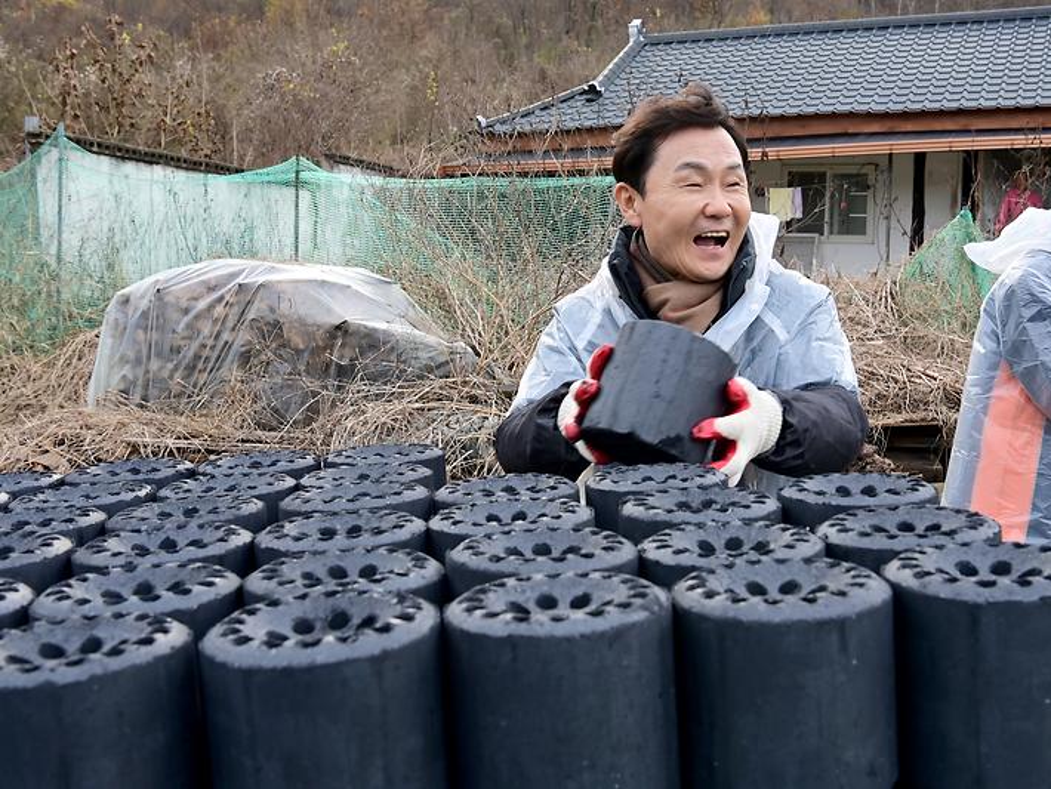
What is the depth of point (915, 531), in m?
1.187
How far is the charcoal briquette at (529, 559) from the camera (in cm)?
110.3
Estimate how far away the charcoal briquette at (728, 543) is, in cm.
113.6
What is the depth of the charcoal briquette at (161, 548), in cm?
121.7
